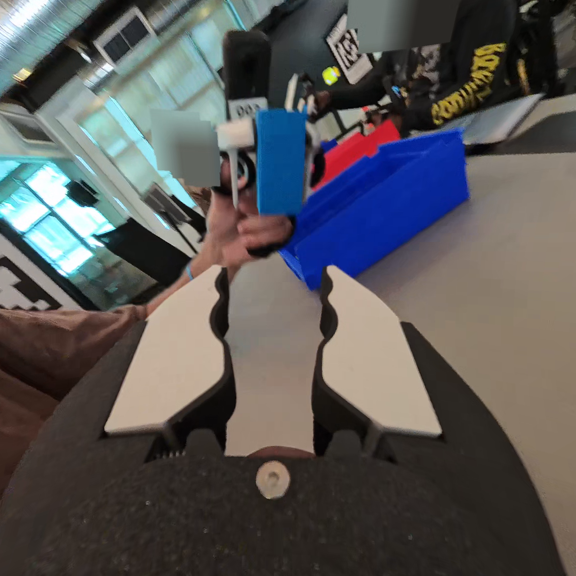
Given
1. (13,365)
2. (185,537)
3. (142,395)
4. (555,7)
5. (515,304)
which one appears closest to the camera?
(185,537)

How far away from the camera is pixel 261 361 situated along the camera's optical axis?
40.3 centimetres

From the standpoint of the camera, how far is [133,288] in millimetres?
4551

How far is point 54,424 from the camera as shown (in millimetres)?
59

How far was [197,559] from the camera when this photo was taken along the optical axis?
1.57 inches

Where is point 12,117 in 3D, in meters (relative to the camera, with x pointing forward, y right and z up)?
(3.314, -3.476, 2.148)

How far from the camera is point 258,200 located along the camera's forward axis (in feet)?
0.613

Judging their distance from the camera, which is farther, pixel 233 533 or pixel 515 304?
pixel 515 304

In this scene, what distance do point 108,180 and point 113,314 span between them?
5.204 m

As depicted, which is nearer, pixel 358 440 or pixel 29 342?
pixel 358 440

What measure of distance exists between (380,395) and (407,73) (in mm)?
1396

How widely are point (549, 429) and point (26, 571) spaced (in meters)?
0.254

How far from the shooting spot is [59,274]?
0.633m

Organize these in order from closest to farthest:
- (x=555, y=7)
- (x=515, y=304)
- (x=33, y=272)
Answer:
(x=515, y=304) → (x=33, y=272) → (x=555, y=7)

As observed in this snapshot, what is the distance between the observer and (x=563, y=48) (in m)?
2.783

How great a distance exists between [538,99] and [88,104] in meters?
5.285

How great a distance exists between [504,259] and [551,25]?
891 millimetres

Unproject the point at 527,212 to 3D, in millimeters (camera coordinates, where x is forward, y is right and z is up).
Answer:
(344, 287, 91)

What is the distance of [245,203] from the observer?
0.880 ft

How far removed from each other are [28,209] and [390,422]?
5717mm

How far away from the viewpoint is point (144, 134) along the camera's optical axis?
4523 millimetres

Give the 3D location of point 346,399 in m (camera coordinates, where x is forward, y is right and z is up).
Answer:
(0.068, 0.014, -0.027)
